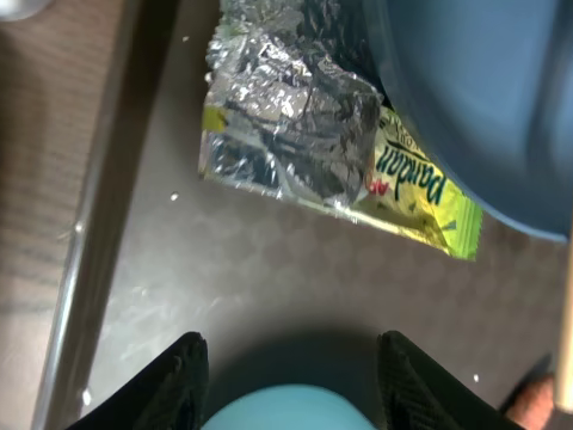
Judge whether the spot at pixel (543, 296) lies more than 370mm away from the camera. no
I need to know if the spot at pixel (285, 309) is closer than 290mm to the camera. yes
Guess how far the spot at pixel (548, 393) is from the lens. 221mm
